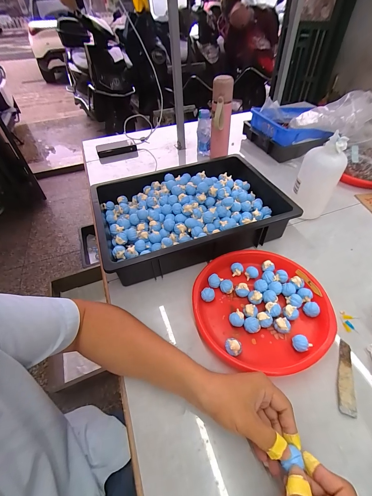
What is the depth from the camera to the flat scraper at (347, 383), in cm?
37.9
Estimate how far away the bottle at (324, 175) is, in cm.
58.6
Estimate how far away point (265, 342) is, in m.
0.441
